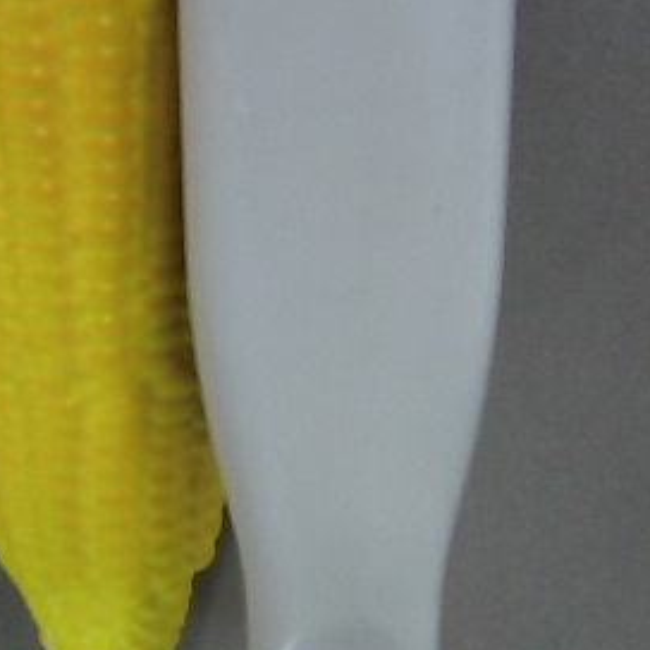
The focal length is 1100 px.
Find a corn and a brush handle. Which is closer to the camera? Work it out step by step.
Corn: at (51, 204), depth ≈ 13.6 cm
Brush handle: at (347, 204), depth ≈ 11.1 cm
Depths: 11.1 < 13.6
Closer to the camera: brush handle
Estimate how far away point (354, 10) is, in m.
0.107
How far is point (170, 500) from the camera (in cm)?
15.4
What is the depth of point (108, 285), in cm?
13.9
